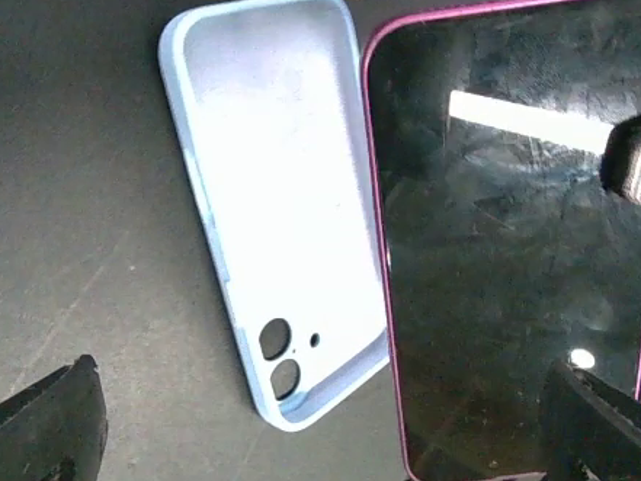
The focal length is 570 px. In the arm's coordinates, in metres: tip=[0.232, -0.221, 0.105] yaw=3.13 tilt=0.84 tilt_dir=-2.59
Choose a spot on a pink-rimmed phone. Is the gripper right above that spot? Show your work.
Pink-rimmed phone: at (518, 269)
Where the gripper would land: (96, 302)
Error right in the picture ~ 0.070 m
Error up in the picture ~ 0.014 m
Picture right, in the arm's axes = (cos(yaw), sin(yaw)) = (cos(3.13), sin(3.13)) = (-1.000, 0.012)
Picture up, in the arm's axes = (-sin(yaw), cos(yaw)) = (-0.012, -1.000)
Move = error right * picture right + error up * picture up = 0.070 * (-1.000, 0.012) + 0.014 * (-0.012, -1.000) = (-0.070, -0.013) m
New position = tip + move = (0.232, -0.221) + (-0.070, -0.013) = (0.162, -0.234) m
Length of the move = sqrt((-0.070)**2 + (-0.013)**2) = 0.071 m
Lined up (within 0.02 m)? 0.071 >= 0.02, so no
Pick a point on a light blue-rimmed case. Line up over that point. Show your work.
Light blue-rimmed case: at (260, 71)
Where the gripper would land: (96, 302)
Error right in the picture ~ 0.055 m
Error up in the picture ~ 0.073 m
Picture right, in the arm's axes = (cos(yaw), sin(yaw)) = (cos(3.13), sin(3.13)) = (-1.000, 0.012)
Picture up, in the arm's axes = (-sin(yaw), cos(yaw)) = (-0.012, -1.000)
Move = error right * picture right + error up * picture up = 0.055 * (-1.000, 0.012) + 0.073 * (-0.012, -1.000) = (-0.056, -0.072) m
New position = tip + move = (0.232, -0.221) + (-0.056, -0.072) = (0.176, -0.293) m
Length of the move = sqrt((-0.056)**2 + (-0.072)**2) = 0.091 m
Already lined up (within 0.02 m)? 0.091 >= 0.02, so no
